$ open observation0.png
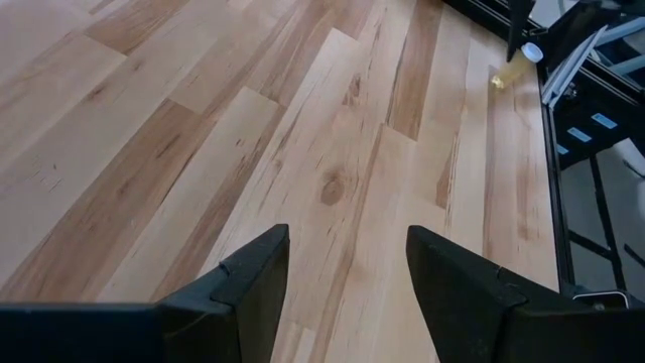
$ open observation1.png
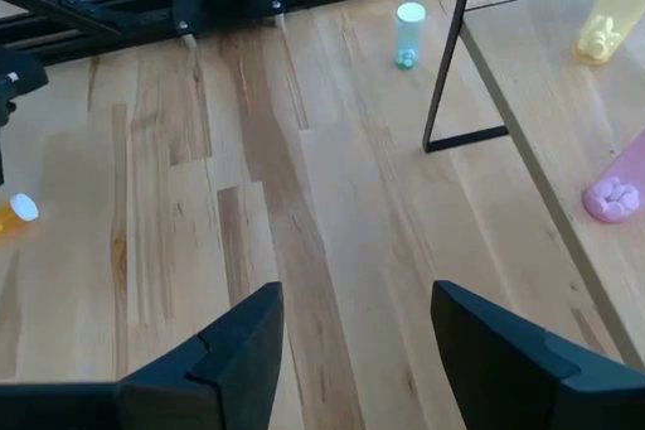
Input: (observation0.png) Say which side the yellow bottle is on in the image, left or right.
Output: Right
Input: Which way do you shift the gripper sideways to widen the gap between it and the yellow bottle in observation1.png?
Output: Right
